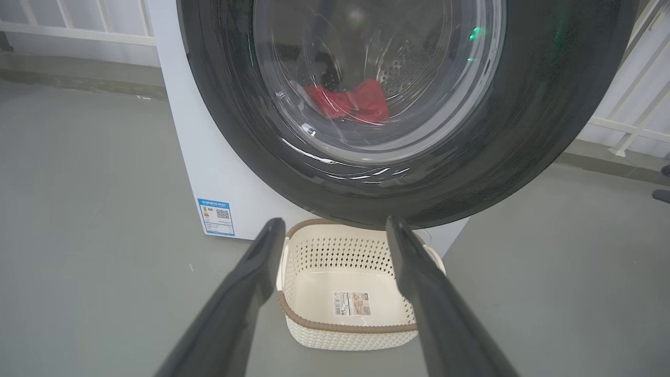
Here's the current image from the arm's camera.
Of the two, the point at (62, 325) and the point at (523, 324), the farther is the point at (523, 324).
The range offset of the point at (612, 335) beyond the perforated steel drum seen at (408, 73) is 0.150 meters.
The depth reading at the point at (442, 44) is 0.381 meters.
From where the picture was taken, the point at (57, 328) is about 0.438 meters away.
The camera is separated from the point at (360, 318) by 0.539 meters.
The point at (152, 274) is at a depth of 0.548 meters.
